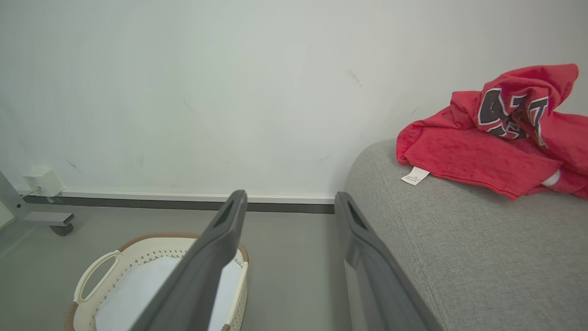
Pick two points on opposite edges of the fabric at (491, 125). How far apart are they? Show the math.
Actual size: about 13.1 cm
Opposite edges: (491, 81), (493, 190)
Apparent size = sqrt((493 - 491)^2 + (190 - 81)^2) = 109 px
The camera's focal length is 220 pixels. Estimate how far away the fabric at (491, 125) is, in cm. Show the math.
Depth = focal length * actual size / apparent size = 220 * 13.1 / 109 = 26.4 cm
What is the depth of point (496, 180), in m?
0.254
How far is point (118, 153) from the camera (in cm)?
69.2
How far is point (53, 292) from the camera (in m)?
0.550
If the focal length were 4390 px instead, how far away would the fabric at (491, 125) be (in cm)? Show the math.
Depth = focal length * actual size / apparent size = 4390 * 13.1 / 109 = 527.6 cm
